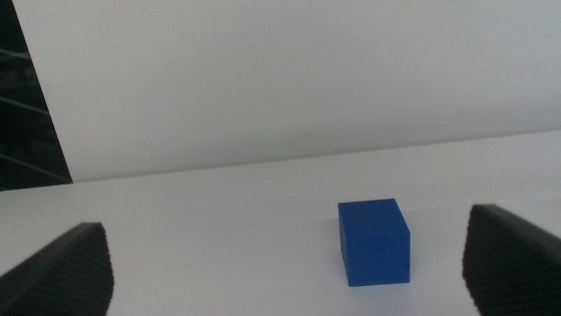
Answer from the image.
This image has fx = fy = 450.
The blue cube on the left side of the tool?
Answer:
no
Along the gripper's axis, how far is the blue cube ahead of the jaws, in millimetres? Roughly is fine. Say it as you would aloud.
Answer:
one hundred ninety-seven millimetres
